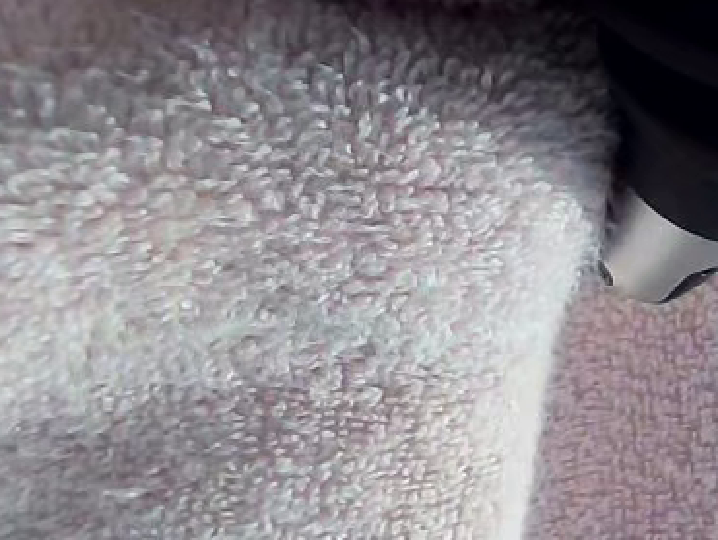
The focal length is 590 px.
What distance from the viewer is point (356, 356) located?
0.242 ft

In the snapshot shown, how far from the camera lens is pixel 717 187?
0.060 meters

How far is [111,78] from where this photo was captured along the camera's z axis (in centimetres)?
7.2

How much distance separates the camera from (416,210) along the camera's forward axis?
64 millimetres

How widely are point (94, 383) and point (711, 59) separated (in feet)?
0.262

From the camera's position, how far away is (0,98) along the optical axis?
7.4cm

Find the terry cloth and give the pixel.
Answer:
(210, 317)

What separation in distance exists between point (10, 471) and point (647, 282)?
0.087m

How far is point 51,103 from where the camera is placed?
74mm

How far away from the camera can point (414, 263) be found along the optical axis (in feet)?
0.218

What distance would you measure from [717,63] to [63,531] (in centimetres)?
9.6

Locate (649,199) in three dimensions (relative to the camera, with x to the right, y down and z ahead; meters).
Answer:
(0.033, -0.008, 0.063)

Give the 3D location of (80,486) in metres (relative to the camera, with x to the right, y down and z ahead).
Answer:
(-0.034, 0.027, 0.085)

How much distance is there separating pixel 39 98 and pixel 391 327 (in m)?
0.049

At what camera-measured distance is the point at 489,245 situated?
0.217 feet
